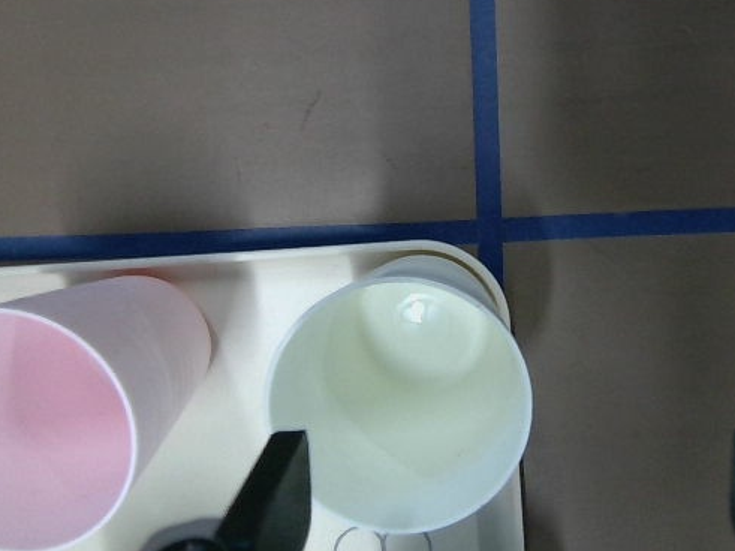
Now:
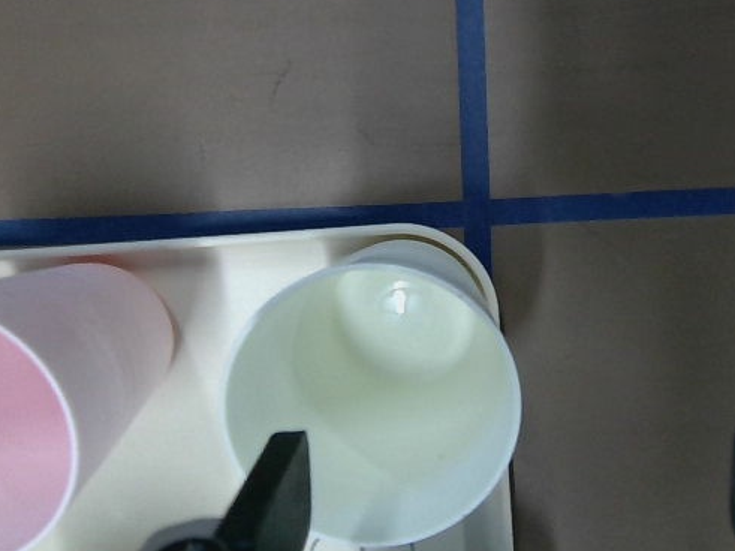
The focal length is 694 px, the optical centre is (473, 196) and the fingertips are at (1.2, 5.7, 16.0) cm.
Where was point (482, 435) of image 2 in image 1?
[495, 435]
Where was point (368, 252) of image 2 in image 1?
[392, 266]
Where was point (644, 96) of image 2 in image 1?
[644, 124]
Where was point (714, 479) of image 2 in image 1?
[715, 479]
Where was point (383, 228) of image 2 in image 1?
[405, 244]
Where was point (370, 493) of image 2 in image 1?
[395, 486]
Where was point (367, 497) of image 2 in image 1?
[393, 490]
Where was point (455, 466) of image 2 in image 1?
[472, 463]
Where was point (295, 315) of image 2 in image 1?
[327, 325]
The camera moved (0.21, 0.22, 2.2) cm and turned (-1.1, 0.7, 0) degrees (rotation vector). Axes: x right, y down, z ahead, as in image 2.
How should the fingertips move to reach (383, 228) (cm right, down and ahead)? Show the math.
Match in image 1: (405, 244)
Lens distortion: small, but the point shifts too little to triangulate reliably
Depth by eye ≈ 24.9 cm
Right of the camera = (x − centre x) × depth / focal length = (383 − 473) × 24.9 / 694 = -3.2 cm
Down from the camera = (y − centre y) × depth / focal length = (228 − 196) × 24.9 / 694 = 1.1 cm
Offset = (right, down, depth) − fingertips = (-3.2, 1.1, 24.9) − (1.2, 5.7, 16.0) = (-4.4, -4.6, 8.9) cm
Between the fingers? no
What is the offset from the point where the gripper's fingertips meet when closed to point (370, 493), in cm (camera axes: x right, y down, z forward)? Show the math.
Match in image 1: (395, 486)
Lens distortion: small
Without the rotation = (395, 486) rotated by (1.1, -0.7, 0) degrees = (387, 471)
Parallax in y = 471 − 493 = -22 px
Pixels from centre = 471 − 196 = 275 px
Depth = (focal length × move down − pixels from centre × move ahead) / parallax = (694 × 0.22 − 275 × 2.2) / (-22) = (152.68 − 605) / (-22) = -452.32 / (-22) = 20.6 cm
Right of the camera = (x − centre x) × depth / focal length = (370 − 473) × 20.6 / 694 = -3.1 cm
Down from the camera = (y − centre y) × depth / focal length = (493 − 196) × 20.6 / 694 = 8.8 cm
Offset = (right, down, depth) − fingertips = (-3.1, 8.8, 20.6) − (1.2, 5.7, 16.0) = (-4.3, 3.1, 4.6) cm
Between the fingers? no
